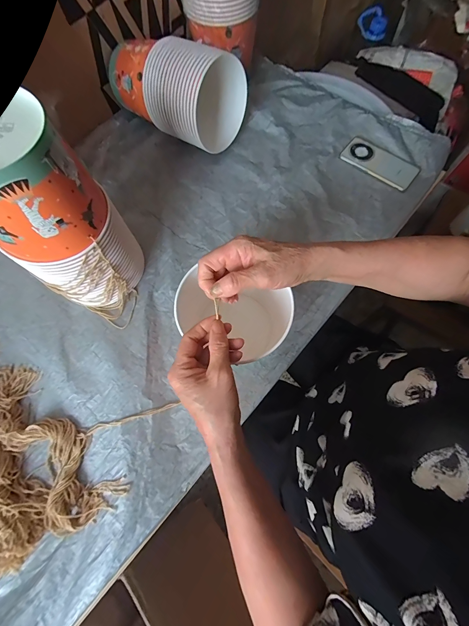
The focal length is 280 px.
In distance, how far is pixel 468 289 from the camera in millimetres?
339

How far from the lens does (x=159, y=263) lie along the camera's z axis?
0.552 metres

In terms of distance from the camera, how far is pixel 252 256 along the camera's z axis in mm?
304

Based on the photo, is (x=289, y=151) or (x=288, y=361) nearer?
(x=288, y=361)

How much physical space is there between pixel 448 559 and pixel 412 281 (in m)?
0.269

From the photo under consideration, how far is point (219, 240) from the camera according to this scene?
56.8cm

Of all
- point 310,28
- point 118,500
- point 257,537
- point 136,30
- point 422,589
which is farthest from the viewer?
point 310,28

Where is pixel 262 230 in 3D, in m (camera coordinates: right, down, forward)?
(0.058, -0.171, 0.579)

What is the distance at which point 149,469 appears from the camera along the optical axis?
43.1 cm

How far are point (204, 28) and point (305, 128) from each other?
298mm

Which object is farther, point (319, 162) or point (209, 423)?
point (319, 162)

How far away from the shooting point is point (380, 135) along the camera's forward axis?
2.102 ft

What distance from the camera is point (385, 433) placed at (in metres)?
0.271

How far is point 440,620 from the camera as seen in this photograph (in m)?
0.168

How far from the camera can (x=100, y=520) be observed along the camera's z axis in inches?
16.17

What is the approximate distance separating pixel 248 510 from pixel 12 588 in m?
0.389

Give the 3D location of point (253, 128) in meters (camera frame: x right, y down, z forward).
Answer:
(0.045, -0.433, 0.655)

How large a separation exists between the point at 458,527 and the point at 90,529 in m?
0.457

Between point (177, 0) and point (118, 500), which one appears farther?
point (177, 0)

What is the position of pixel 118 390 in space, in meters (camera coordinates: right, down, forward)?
(-0.194, 0.129, 0.467)

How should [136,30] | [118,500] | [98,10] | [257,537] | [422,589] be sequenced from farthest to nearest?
[136,30], [98,10], [118,500], [257,537], [422,589]

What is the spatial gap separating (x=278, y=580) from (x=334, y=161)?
715 mm

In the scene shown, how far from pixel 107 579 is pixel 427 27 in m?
1.728
